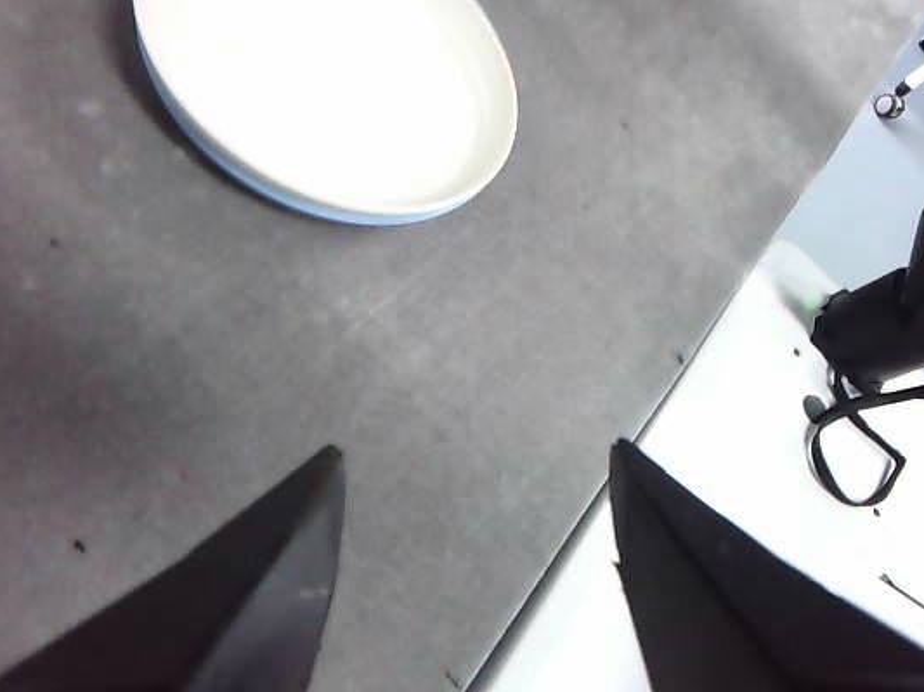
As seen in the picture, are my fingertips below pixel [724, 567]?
no
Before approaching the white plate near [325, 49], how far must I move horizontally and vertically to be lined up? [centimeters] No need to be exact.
left: 9 cm, up: 4 cm
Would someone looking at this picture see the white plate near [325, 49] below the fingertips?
no
